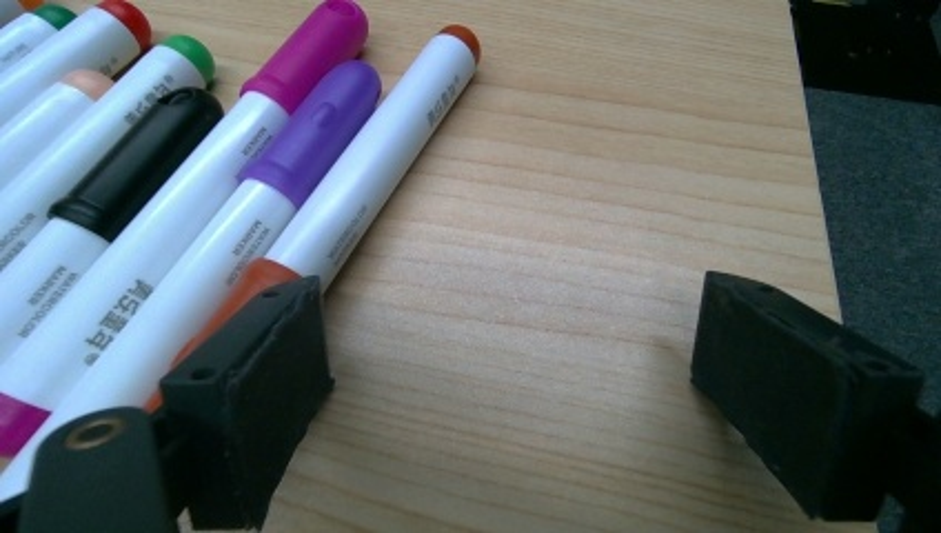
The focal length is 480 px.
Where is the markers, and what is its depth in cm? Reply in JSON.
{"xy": [167, 200], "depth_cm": 10.2}
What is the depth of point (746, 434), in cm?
7.7
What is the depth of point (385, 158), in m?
0.113
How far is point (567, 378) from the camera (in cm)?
10.3
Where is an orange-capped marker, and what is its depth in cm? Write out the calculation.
Location: (367, 167)
Edges: (316, 191), (365, 230)
Size in pixels = sqrt((365 - 316)^2 + (230 - 191)^2) = 63 px
Actual size ≈ 1.4 cm
Distance from the camera = focal length * actual size / size in pixels = 480 * 1.4 / 63 = 10.7 cm
